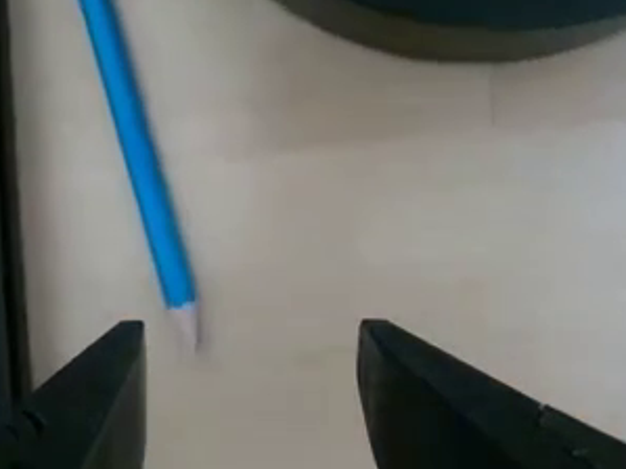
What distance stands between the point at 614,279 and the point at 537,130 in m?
0.038

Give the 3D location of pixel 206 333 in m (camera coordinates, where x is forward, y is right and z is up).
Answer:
(0.162, -0.026, -0.024)

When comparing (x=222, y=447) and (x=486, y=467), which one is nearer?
(x=486, y=467)

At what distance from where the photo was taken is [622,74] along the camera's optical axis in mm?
170

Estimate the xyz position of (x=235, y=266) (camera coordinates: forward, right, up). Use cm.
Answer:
(16.3, -1.9, -0.8)

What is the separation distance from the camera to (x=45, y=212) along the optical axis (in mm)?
159

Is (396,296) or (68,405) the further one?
(396,296)

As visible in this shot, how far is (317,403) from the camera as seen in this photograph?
16.4 cm

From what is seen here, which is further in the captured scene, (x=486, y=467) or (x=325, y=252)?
(x=325, y=252)

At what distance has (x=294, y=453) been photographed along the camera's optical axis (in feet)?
0.535

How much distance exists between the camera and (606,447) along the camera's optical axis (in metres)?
0.072

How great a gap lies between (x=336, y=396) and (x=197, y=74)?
84mm

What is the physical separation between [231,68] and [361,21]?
1.29 inches

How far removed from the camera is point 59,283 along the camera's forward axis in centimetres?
15.9

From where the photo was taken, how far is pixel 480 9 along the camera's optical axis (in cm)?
14.2

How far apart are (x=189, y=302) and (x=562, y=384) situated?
8.8 centimetres

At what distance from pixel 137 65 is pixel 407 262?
0.264 ft

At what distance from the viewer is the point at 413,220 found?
0.166 metres

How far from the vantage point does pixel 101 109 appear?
6.31 inches

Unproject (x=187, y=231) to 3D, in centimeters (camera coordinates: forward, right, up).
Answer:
(16.2, -3.1, 0.1)

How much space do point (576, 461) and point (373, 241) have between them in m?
0.100
